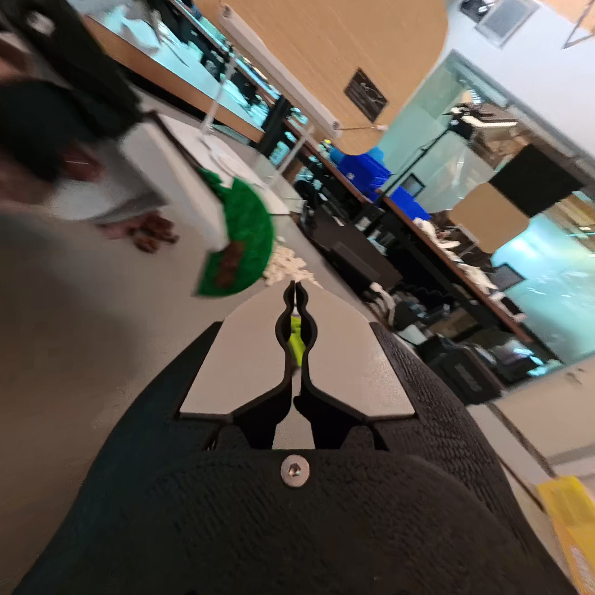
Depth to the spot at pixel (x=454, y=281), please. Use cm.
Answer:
158.9 centimeters.
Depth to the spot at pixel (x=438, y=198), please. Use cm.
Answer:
336.2 centimeters.
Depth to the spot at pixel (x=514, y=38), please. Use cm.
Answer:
266.0 centimeters.
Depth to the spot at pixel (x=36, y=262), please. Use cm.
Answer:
14.4 centimeters.
